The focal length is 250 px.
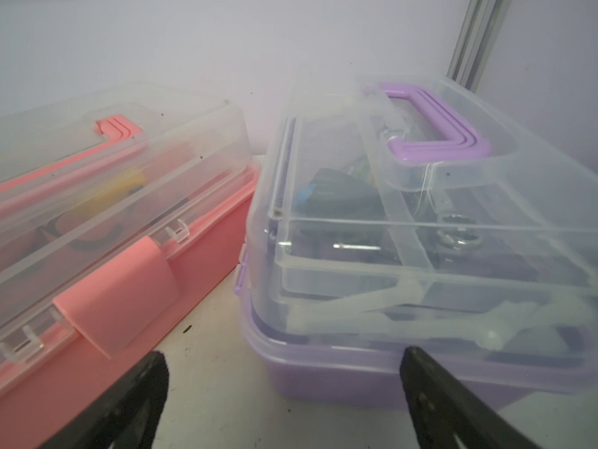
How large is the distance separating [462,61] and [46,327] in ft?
1.633

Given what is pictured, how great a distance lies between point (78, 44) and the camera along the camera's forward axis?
12.15 inches

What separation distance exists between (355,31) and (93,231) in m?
0.409

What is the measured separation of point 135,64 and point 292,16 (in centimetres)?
22.8

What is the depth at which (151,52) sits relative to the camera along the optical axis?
1.086ft

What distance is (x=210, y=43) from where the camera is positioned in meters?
0.342

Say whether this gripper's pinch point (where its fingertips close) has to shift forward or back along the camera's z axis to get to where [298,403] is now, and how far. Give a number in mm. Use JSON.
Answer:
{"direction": "forward", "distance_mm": 60}

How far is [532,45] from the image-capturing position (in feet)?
1.012

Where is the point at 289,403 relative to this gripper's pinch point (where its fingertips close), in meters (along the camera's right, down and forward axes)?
(-0.001, 0.053, 0.059)

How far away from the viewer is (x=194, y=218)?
0.555 ft

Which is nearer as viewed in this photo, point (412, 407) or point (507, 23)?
point (412, 407)

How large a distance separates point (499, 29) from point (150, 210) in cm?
43.1

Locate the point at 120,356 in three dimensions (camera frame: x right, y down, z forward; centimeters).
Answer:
(-11.5, 7.9, 15.4)

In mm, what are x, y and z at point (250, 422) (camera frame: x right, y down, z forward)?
(-29, 108, 147)

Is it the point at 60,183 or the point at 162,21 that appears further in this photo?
the point at 162,21

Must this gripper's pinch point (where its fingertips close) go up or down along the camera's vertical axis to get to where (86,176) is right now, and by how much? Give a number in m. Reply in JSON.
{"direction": "up", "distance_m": 0.074}

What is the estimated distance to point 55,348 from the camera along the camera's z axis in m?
0.110

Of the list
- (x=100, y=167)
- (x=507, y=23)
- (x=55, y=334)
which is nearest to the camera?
(x=55, y=334)

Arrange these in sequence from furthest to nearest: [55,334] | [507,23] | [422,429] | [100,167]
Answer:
[507,23] > [100,167] > [55,334] > [422,429]

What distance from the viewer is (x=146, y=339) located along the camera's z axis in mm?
168

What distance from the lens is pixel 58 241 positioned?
0.114m

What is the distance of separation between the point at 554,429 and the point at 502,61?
0.365 metres

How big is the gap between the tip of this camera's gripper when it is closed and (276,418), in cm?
7.9

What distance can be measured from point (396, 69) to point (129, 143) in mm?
410

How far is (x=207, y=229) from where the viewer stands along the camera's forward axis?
0.172 meters

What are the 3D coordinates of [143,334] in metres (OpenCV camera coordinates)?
(-0.105, 0.069, 0.163)

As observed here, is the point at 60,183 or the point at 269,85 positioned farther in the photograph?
the point at 269,85
